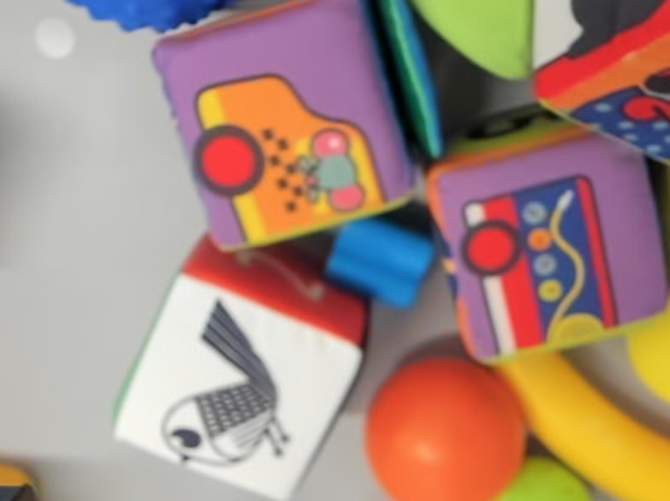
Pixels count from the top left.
**Question:** Which object, the spot at (x=496, y=302) or the spot at (x=96, y=454), has more distance to the camera?
**Answer:** The spot at (x=96, y=454)

**Question:** what is distance of the spot at (x=314, y=399) to the camera
[millimeters] A rough figure will do.
**Answer:** 340mm

**Question:** How much distance separates the camera from the spot at (x=275, y=213)? [millimeters] A rough figure will do.
**Answer:** 319mm

**Question:** the depth at the spot at (x=561, y=300)? [millimeters] A rough figure will do.
**Answer:** 325mm

**Question:** How much more depth does the spot at (x=48, y=462) have than the spot at (x=416, y=469)? [millimeters] A rough figure will do.
**Answer:** 81mm

